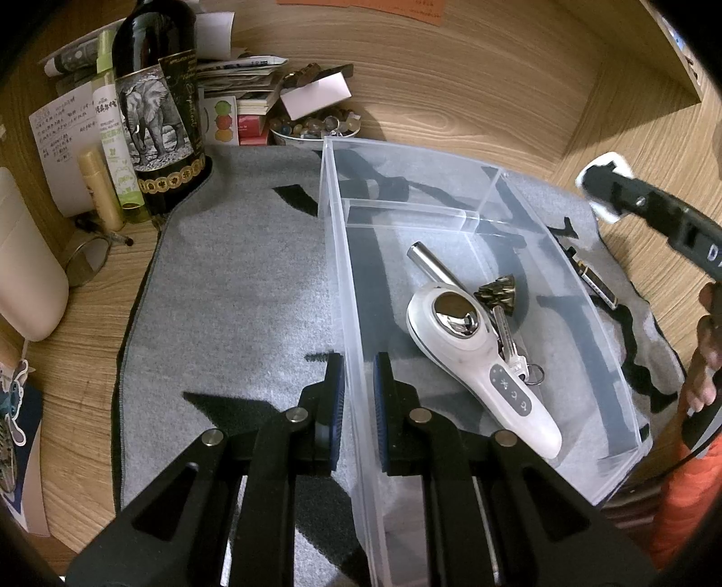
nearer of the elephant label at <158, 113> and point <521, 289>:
elephant label at <158, 113>
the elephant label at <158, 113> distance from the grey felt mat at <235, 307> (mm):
155
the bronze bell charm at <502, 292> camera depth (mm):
184
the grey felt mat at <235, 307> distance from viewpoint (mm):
169
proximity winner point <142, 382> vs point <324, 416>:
point <324, 416>
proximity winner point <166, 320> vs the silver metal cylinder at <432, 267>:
point <166, 320>
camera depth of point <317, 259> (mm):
203
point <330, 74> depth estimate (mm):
227
